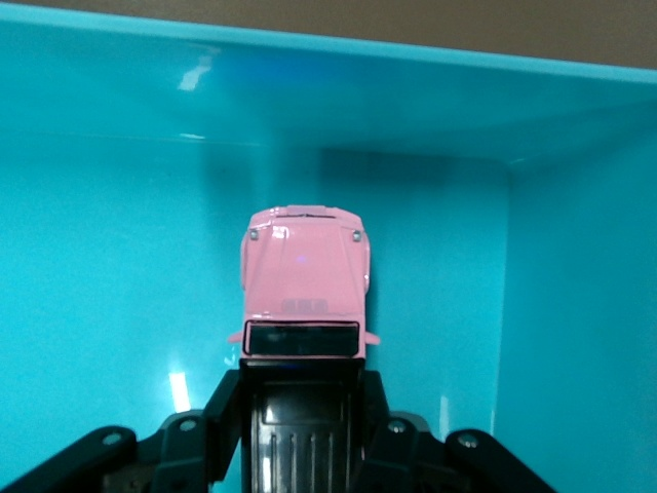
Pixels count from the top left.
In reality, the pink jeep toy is 5.1 centimeters wide.
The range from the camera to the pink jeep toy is 16.4 centimeters.
